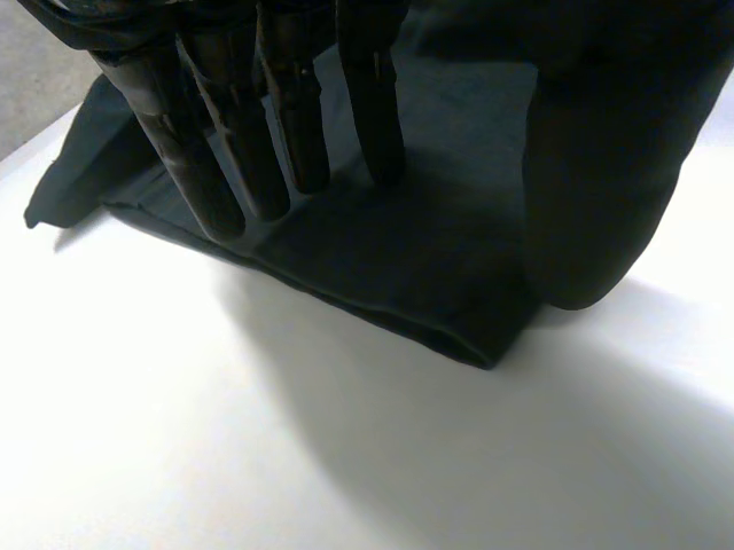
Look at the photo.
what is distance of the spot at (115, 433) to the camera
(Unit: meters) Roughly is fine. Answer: 0.16
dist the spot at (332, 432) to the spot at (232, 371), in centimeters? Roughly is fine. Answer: 5
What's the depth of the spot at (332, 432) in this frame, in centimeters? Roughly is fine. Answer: 13
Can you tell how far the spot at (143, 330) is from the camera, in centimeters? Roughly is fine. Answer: 19
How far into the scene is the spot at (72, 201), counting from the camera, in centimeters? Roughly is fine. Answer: 28
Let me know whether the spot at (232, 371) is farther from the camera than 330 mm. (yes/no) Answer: no
